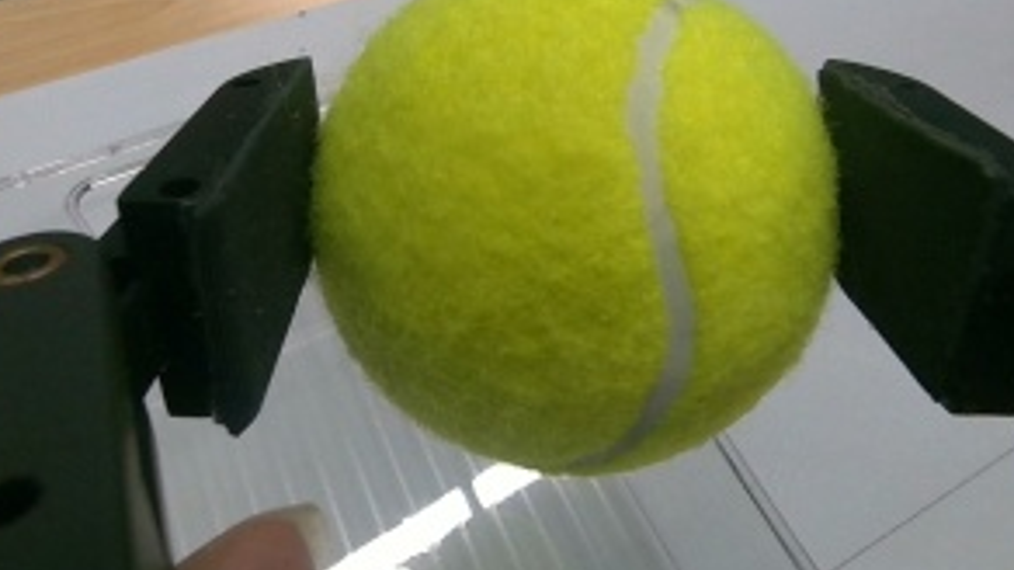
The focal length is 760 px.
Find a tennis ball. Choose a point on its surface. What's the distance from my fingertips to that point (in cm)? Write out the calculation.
Where the fingertips would meet: at (550, 144), depth ≈ 10.8 cm
Tennis ball: at (571, 199), depth ≈ 8.1 cm
Forward = object depth - fingertip depth = 8.1 - 10.8 = -2.7 cm
Right of the fingertips ≈ 0.1 cm
Down from the fingertips ≈ 0.7 cm
Distance = √(forward² + right² + down²) = √((-2.7)² + 0.1² + 0.7²) = 2.8 cm
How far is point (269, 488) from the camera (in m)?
0.219
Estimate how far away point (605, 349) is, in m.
0.084
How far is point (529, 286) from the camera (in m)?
0.083
